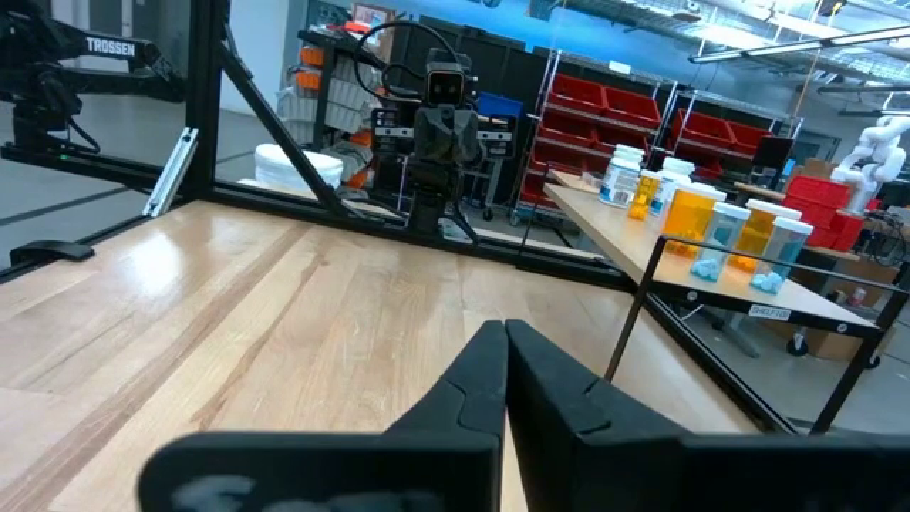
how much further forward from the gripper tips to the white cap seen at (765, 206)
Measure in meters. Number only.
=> 0.336
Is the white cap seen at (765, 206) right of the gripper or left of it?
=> right
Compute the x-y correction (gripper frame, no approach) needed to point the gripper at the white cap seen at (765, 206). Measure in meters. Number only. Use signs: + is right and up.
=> [0.287, -0.052]
